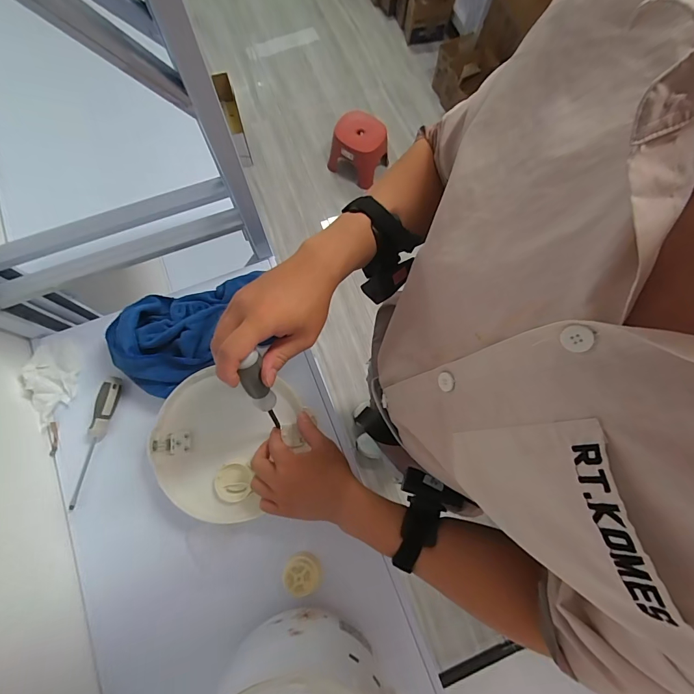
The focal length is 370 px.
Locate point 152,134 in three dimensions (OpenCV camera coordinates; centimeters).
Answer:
(-29.3, -32.0, 56.1)

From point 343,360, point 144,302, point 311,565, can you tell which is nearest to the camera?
point 311,565

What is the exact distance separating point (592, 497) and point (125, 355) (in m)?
0.534

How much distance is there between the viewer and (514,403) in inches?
9.11

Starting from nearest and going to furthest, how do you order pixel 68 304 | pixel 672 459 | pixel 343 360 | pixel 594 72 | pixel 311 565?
pixel 672 459 < pixel 594 72 < pixel 311 565 < pixel 68 304 < pixel 343 360

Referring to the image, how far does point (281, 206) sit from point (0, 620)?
1799mm

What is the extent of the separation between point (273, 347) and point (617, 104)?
29.4 centimetres

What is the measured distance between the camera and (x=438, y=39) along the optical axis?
2015mm

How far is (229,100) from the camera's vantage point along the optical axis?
162.5 cm

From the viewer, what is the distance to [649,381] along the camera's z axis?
173 mm

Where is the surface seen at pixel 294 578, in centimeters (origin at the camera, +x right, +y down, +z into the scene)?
(-6.9, 30.1, 48.6)

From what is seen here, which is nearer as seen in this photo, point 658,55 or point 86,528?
point 658,55

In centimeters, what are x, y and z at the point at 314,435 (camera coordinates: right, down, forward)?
(-4.1, 11.2, 47.4)

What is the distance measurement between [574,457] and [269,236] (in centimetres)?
191.2

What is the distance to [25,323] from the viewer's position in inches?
22.37

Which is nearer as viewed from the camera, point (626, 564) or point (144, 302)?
point (626, 564)

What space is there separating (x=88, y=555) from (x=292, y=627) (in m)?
0.322

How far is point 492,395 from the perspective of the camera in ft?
0.813

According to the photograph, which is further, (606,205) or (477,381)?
(477,381)

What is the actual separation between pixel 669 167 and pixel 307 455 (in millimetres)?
403

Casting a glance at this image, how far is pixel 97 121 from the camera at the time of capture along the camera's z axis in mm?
523

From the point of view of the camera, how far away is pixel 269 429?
0.521 metres

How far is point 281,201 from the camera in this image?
6.279 ft
